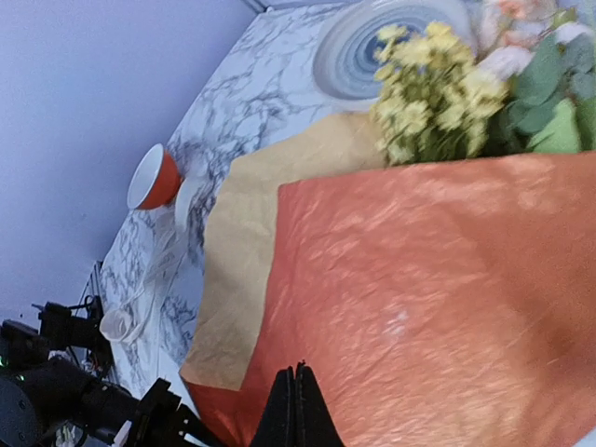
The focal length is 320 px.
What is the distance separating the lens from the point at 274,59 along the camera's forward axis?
468 millimetres

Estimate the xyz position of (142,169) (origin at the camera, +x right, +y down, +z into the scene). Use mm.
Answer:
(-262, -90, 522)

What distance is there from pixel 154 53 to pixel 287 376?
69.8 cm

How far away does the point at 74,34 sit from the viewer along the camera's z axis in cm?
46.4

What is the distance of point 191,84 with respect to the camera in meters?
0.65

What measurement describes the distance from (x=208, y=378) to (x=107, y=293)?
407 mm

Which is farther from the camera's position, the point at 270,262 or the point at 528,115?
the point at 270,262

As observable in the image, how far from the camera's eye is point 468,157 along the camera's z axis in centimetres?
17.6

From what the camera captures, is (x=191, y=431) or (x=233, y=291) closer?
(x=191, y=431)

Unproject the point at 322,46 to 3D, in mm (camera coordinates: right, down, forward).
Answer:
(40, -214, 353)

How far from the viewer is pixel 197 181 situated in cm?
47.2

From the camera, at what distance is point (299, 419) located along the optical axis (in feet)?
0.22

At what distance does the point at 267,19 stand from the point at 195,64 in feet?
0.63

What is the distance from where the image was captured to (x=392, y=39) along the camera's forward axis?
0.20 metres

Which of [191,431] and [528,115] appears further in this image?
[191,431]

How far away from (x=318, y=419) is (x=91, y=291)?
0.79m

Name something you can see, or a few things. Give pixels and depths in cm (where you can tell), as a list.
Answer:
- ribbon (159, 265): 46.1 cm
- spool (154, 178)

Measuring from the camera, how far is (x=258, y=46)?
0.53 metres
